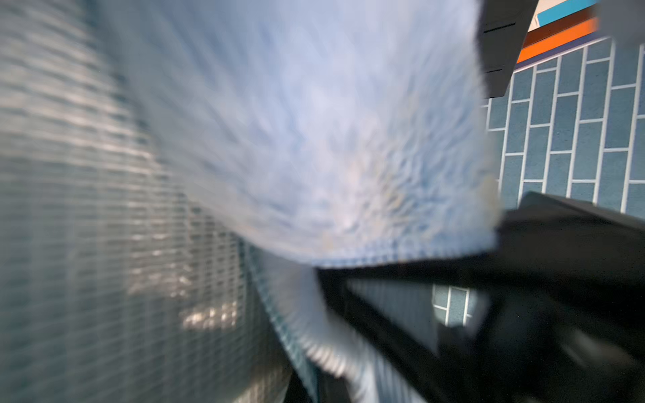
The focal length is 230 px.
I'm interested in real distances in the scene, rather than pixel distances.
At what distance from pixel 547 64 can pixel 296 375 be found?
819 mm

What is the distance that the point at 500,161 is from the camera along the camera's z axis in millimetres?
583

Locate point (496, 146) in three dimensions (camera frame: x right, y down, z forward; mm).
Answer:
(469, -163, 588)

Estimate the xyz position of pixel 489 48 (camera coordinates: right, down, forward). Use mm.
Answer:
(199, -178, 259)

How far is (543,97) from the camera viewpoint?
54.0cm

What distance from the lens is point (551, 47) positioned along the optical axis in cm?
27.3

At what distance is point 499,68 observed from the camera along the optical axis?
290 mm

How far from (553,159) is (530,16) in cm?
47.2

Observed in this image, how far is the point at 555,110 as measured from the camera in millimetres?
528

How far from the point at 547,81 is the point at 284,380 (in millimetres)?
805

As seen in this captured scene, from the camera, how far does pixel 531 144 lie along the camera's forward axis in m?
0.550

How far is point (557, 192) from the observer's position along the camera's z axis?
1.710 feet

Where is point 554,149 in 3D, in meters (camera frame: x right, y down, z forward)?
(0.557, -0.141, 0.527)

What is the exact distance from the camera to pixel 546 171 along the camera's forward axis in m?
0.533

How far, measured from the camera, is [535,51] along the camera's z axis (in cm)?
28.1
